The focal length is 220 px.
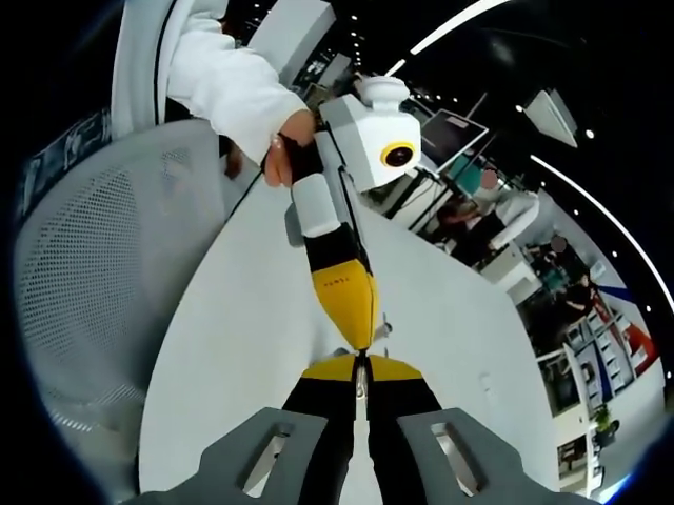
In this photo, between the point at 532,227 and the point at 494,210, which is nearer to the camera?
the point at 494,210

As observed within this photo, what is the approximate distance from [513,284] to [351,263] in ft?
12.978

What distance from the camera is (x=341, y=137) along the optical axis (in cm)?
13.2

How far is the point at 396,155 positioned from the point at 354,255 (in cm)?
9.2

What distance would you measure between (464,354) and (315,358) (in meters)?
0.351

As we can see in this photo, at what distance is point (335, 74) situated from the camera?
3610 mm

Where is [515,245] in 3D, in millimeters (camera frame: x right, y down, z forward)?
(2741, -195, 2984)

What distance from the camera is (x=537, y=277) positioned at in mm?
2830

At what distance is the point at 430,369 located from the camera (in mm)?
338

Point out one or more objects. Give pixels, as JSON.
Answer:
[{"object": "cotter pin", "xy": [361, 381]}]

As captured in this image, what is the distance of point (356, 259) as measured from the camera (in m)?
0.113

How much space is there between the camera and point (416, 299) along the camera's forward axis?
1.492 ft

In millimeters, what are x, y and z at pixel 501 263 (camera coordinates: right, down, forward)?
(2422, 100, 2998)

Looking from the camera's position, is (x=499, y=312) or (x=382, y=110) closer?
(x=382, y=110)

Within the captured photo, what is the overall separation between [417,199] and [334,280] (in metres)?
2.246

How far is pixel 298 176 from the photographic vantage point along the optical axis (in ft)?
0.422

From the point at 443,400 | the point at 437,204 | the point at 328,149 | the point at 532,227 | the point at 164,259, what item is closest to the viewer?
the point at 328,149

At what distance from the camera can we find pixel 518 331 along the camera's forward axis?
0.711 meters
